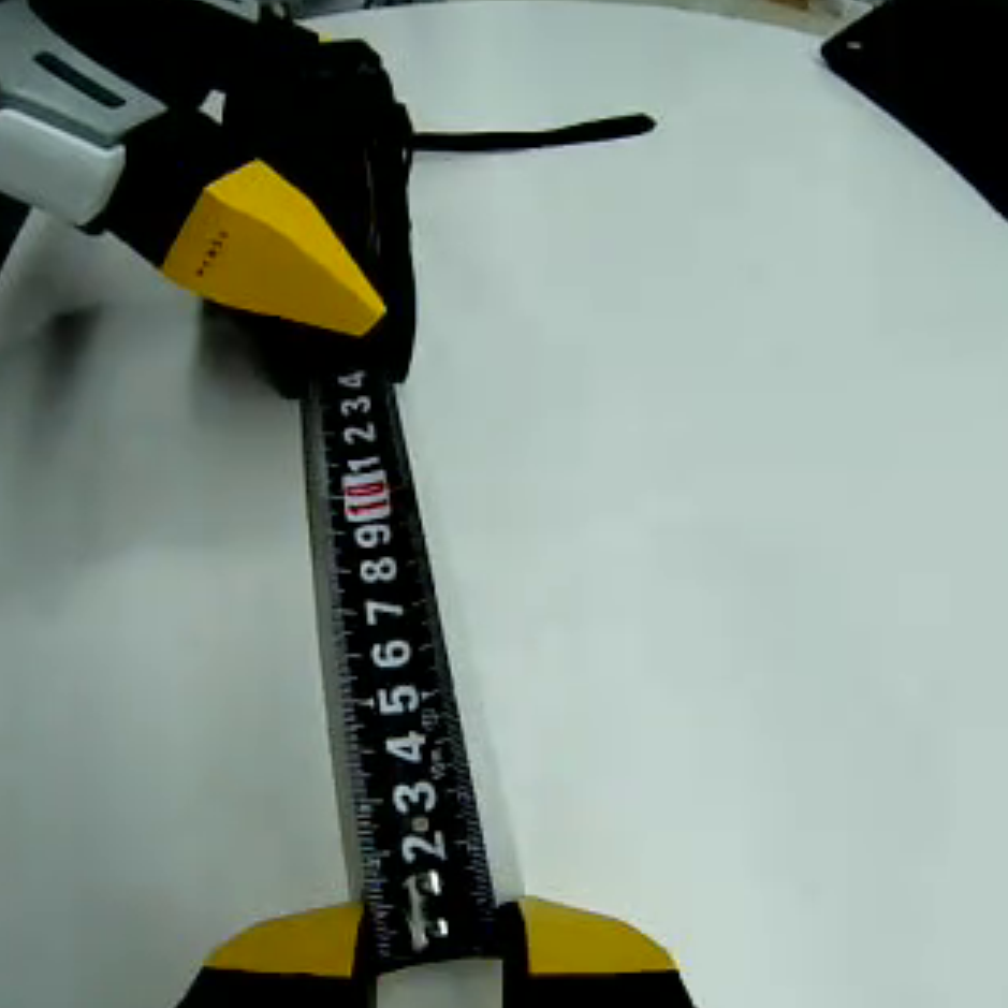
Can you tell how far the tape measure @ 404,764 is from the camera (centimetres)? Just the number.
11.8
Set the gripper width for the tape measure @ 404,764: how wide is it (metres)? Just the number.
0.024
